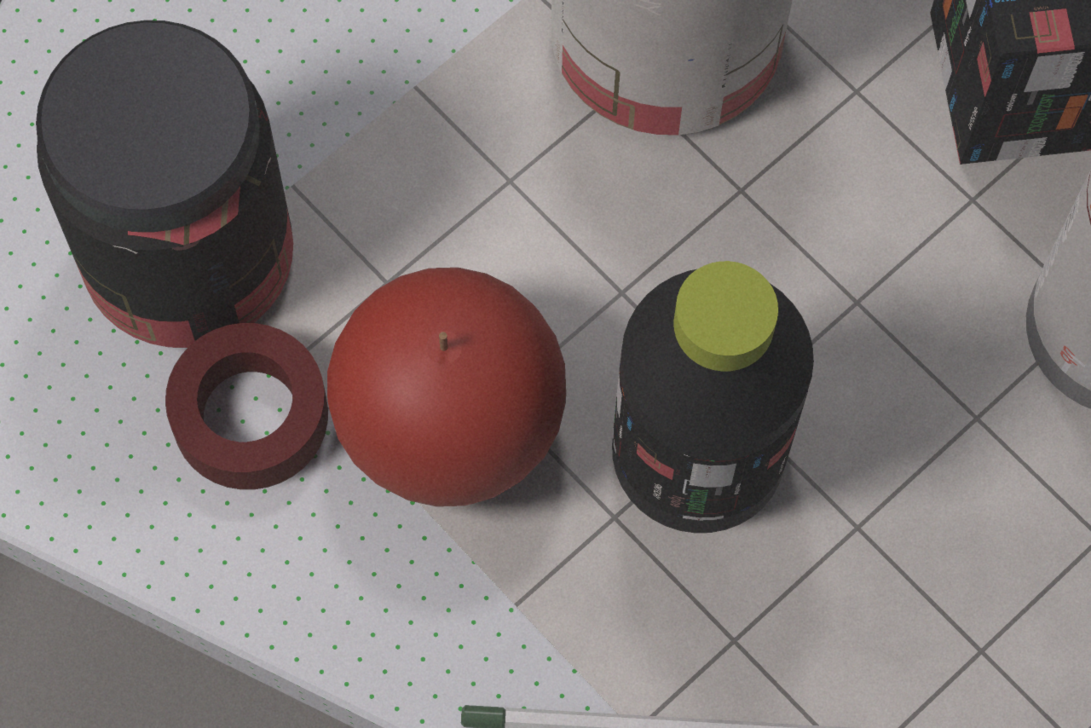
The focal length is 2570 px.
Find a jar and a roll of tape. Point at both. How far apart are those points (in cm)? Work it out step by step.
Jar: pixel (164, 181), depth: about 78.8 cm
Roll of tape: pixel (228, 361), depth: about 87.1 cm
Difference across the image: about 5.6 cm
Depth difference = 87.1 - 78.8 = 8.3 cm
Total distance = sqrt(difference across the image^2 + depth difference^2) = sqrt(5.6^2 + 8.3^2) = 10.0 cm
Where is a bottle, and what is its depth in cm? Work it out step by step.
Location: (709, 396)
Edges: (619, 370), (798, 422)
Apparent size = sqrt((798 - 619)^2 + (422 - 370)^2) = 186 px
Actual size: about 5.8 cm
Distance = focal length * actual size / apparent size = 2570 * 5.8 / 186 = 80.1 cm
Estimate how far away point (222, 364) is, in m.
0.871
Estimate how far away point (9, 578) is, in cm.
170.8
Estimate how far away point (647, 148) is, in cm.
91.6
